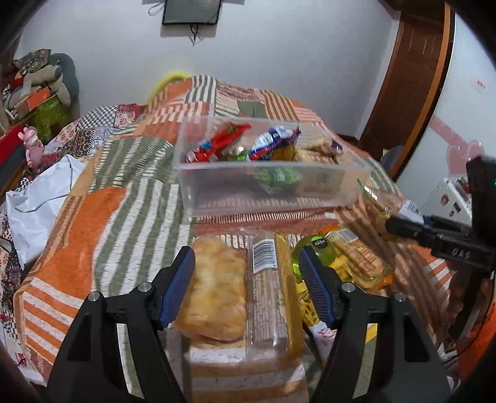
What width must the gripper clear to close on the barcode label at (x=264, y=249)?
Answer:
About 0.8 inches.
